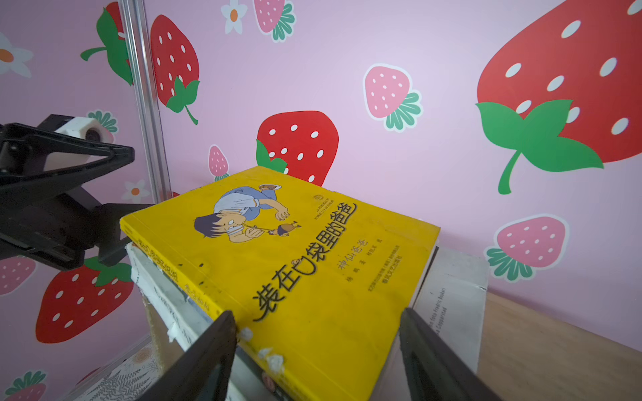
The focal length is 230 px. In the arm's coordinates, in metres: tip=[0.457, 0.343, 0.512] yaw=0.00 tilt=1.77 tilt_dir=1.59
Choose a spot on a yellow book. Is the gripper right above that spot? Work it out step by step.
Yellow book: pixel (275, 249)
Where the gripper would land: (313, 346)
Offset right in the image: about -0.027 m
Offset up in the image: about 0.056 m
Image right, in the arm's axes = (cos(yaw), sin(yaw)) = (cos(0.00), sin(0.00)) = (1.000, 0.000)
Image up, in the arm's axes = (-sin(yaw), cos(yaw)) = (0.000, 1.000)
Move = offset right * image right + offset up * image up = -0.027 * (1.000, 0.000) + 0.056 * (0.000, 1.000) = (-0.027, 0.056) m
Target = tip + move = (0.457, 0.343) + (-0.027, 0.056) = (0.430, 0.399) m
Length of the move = sqrt((-0.027)^2 + 0.056^2) = 0.062 m
Lined up (within 0.02 m)? 0.062 >= 0.02, so no
